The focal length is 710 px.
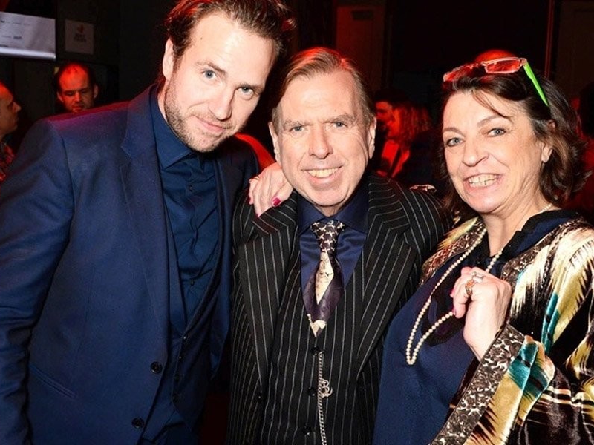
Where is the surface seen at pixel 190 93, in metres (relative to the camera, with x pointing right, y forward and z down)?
(-0.29, 1.99, -0.36)

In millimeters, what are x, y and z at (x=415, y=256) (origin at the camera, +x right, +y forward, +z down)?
(353, 2117, 101)

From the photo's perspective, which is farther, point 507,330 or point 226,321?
point 226,321

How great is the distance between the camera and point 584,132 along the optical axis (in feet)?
13.0

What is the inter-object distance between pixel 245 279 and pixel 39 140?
682 mm

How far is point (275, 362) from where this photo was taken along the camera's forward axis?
206cm

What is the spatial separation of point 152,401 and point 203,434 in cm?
229

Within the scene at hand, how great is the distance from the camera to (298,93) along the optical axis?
2119 mm

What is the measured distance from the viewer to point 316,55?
2130 millimetres

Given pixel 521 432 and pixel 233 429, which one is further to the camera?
pixel 233 429

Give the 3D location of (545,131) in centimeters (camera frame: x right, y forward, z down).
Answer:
(64, 183, -24)

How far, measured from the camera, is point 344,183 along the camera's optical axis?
2117mm

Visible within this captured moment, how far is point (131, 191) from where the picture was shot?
1940mm

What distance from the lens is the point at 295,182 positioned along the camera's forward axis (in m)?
2.15

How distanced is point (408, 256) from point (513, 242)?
0.39 metres

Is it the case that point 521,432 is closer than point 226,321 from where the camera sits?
Yes

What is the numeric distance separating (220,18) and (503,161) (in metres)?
0.86

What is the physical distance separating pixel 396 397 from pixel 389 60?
8.25m

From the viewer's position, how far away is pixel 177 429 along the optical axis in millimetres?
2113

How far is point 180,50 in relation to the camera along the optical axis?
2.05 m

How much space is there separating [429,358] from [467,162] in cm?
51
